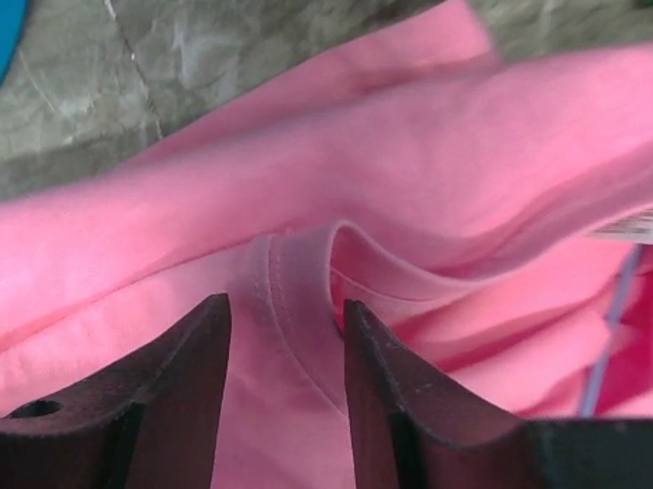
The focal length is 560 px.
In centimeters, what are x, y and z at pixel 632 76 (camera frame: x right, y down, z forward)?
(9.6, -5.3, 17.7)

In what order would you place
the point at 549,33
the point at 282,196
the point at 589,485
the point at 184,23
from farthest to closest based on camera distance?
the point at 549,33, the point at 184,23, the point at 282,196, the point at 589,485

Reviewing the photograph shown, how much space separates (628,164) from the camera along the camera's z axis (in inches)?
7.06

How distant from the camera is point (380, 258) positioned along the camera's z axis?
16.1 cm

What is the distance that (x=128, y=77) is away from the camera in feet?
0.61

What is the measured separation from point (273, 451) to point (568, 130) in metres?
0.14

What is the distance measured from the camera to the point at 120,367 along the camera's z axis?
3.65 inches

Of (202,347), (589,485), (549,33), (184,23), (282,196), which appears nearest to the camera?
(589,485)

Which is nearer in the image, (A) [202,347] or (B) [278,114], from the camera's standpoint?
(A) [202,347]

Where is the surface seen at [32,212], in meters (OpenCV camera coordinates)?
(-0.082, -0.009, 0.152)

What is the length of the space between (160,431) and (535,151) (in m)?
0.15

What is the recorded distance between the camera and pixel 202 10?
19.0 centimetres

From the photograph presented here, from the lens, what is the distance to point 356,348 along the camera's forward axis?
115 mm

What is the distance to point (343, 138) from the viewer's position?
17.4 cm

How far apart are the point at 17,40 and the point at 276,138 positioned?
91 mm

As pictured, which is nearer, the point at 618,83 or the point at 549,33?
the point at 618,83

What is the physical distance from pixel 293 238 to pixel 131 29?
0.313ft

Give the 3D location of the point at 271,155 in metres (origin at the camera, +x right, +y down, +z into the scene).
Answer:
(-0.017, -0.027, 0.169)

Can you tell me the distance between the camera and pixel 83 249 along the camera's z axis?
0.517 ft

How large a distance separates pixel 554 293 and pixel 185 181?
5.01 inches

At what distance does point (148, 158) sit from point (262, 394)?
0.281ft

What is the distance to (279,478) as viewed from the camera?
6.52 inches

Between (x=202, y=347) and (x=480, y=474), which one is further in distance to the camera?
(x=202, y=347)
